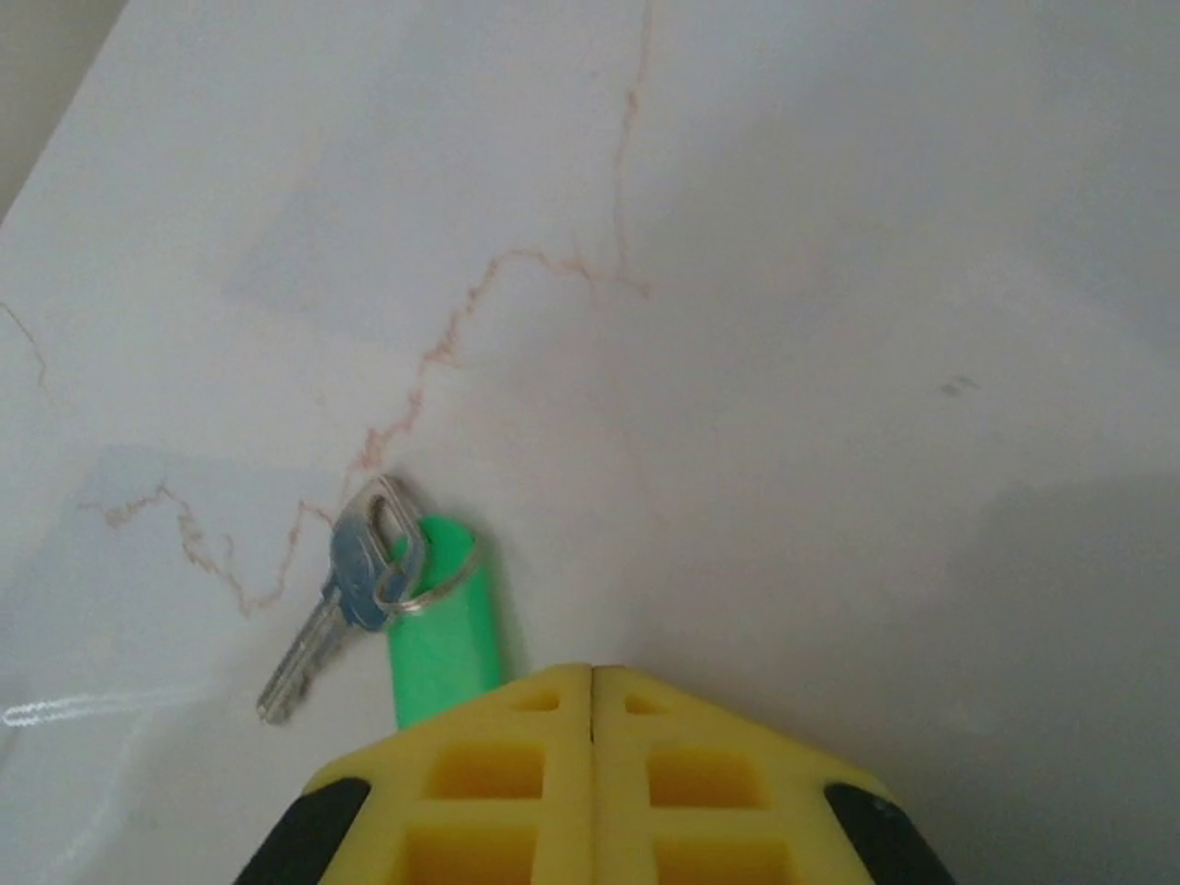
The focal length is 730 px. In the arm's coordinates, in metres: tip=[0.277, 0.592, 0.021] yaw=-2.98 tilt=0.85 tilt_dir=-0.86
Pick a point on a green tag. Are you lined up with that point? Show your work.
Green tag: pixel (443, 637)
Spot straight below the gripper: (612, 698)
Gap right in the image ≈ -0.026 m
Gap up in the image ≈ 0.007 m
Image right, in the arm's axes = (cos(yaw), sin(yaw)) = (cos(-2.98), sin(-2.98)) = (-0.987, -0.161)
Image up, in the arm's axes = (-sin(yaw), cos(yaw)) = (0.161, -0.987)
Move = gap right · image right + gap up · image up = -0.026 · (-0.987, -0.161) + 0.007 · (0.161, -0.987) = (0.027, -0.003) m
New position = tip + move = (0.277, 0.592) + (0.027, -0.003) = (0.304, 0.589) m
Length of the move = √(0.027² + (-0.003)²) = 0.027 m
Lined up (within 0.02 m)? 0.027 ≥ 0.02, so no
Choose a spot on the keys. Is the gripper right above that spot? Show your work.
Keys: pixel (388, 600)
Spot straight below the gripper: (612, 698)
Gap right in the image ≈ -0.036 m
Gap up in the image ≈ 0.013 m
Image right, in the arm's axes = (cos(yaw), sin(yaw)) = (cos(-2.98), sin(-2.98)) = (-0.987, -0.161)
Image up, in the arm's axes = (-sin(yaw), cos(yaw)) = (0.161, -0.987)
Move = gap right · image right + gap up · image up = -0.036 · (-0.987, -0.161) + 0.013 · (0.161, -0.987) = (0.038, -0.007) m
New position = tip + move = (0.277, 0.592) + (0.038, -0.007) = (0.315, 0.585) m
Length of the move = √(0.038² + (-0.007)²) = 0.039 m
Lined up (within 0.02 m)? 0.039 ≥ 0.02, so no
